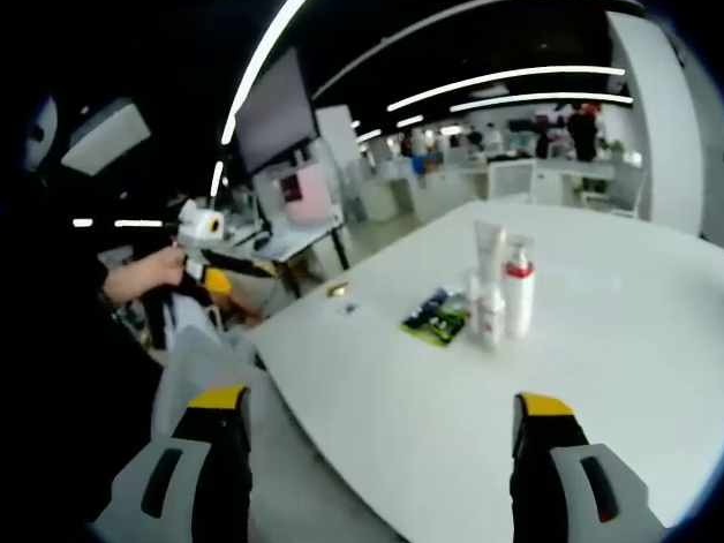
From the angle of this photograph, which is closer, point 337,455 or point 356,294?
point 337,455

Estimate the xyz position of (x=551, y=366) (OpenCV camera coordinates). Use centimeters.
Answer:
(27.6, 13.7, 26.0)

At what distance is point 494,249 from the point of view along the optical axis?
322 millimetres

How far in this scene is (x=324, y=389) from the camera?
14.84 inches

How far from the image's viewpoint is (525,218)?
30.33 inches

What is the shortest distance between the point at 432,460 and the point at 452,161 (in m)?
4.33

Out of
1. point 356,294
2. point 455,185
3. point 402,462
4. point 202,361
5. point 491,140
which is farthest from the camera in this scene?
point 491,140

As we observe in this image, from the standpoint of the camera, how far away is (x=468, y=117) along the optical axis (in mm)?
4070

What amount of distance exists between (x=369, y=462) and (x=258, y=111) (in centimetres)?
109.4

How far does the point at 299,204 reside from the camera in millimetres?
967

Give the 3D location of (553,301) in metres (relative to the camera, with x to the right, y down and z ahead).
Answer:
(0.372, 0.055, 0.368)

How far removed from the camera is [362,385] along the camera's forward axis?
0.36m

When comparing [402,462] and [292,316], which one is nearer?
[402,462]

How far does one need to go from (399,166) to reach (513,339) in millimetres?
3391

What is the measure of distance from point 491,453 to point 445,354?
189 millimetres

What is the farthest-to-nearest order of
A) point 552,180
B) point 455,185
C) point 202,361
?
point 455,185
point 552,180
point 202,361

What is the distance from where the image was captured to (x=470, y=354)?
1.138 ft

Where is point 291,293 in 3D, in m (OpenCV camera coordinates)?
(-0.583, 0.176, 1.954)

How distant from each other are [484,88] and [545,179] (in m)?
3.51

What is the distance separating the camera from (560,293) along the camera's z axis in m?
0.38

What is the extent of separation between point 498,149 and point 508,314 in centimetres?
510.1

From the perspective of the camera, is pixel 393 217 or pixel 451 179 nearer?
pixel 451 179

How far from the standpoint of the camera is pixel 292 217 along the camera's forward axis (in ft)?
3.44
